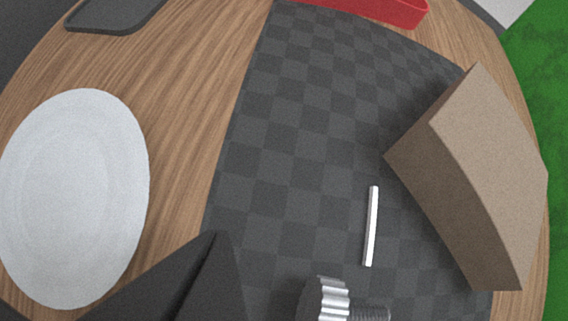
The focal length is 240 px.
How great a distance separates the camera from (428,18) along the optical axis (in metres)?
0.37

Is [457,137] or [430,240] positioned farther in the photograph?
[430,240]

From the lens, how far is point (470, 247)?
0.551 ft

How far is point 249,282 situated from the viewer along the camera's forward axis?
0.16m

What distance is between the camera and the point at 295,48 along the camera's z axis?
0.802 ft

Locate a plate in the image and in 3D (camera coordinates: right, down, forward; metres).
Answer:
[71, 198], at (-0.174, 0.030, 0.143)

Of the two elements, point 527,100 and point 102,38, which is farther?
point 527,100

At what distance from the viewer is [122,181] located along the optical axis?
6.01 inches

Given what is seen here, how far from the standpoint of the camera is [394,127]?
0.762 feet

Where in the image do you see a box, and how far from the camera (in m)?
(477,180), 0.146 m

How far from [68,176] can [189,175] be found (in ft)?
0.37

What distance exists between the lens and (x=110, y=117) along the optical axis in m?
0.17

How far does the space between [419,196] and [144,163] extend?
23.4 centimetres

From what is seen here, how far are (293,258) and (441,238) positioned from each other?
154mm

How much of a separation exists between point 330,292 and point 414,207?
0.13 m

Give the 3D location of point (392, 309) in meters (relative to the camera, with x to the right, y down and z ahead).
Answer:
(0.093, 0.127, 0.166)

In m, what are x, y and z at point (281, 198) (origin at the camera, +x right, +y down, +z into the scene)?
(-0.002, 0.029, 0.183)

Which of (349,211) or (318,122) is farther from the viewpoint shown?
(318,122)

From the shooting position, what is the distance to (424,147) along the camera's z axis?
169mm

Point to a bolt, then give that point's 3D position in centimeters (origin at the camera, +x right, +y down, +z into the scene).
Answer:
(332,310), at (2.8, 8.4, 11.6)
